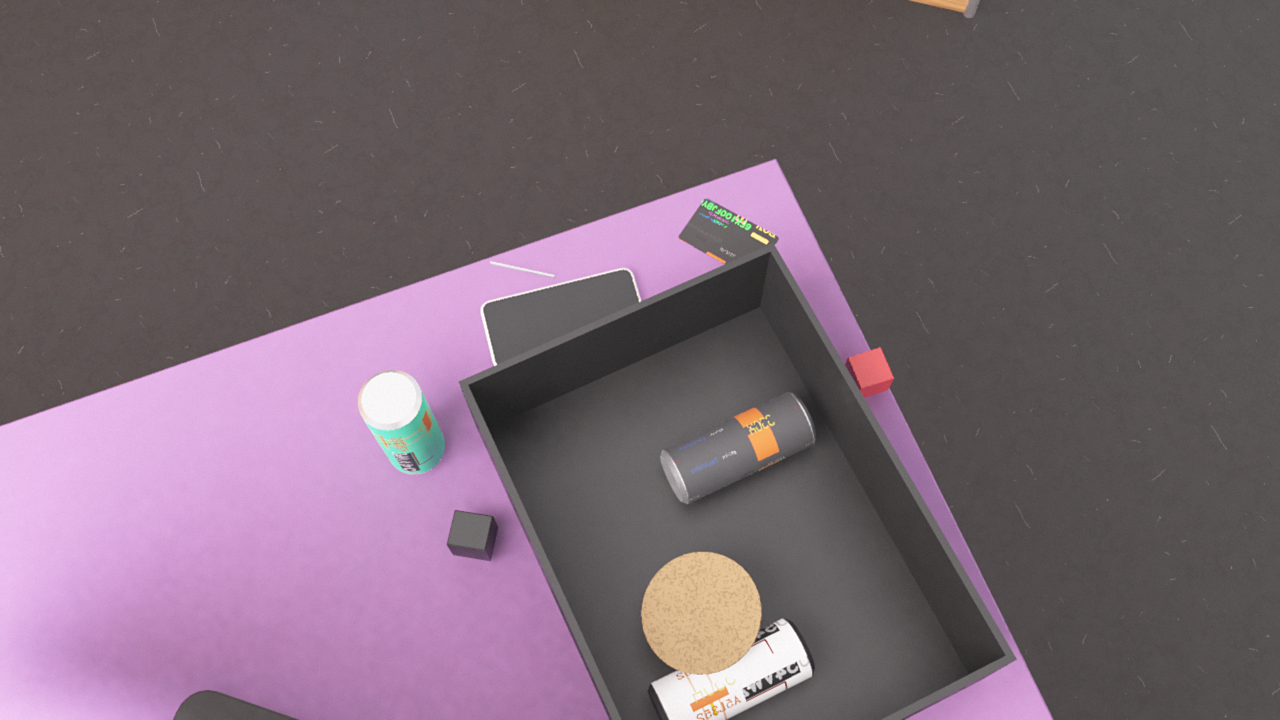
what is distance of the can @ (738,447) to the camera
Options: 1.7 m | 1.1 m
1.1 m
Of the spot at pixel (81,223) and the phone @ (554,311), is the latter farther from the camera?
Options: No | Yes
No
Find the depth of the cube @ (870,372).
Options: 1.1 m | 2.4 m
1.1 m
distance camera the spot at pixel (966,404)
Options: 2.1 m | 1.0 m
2.1 m
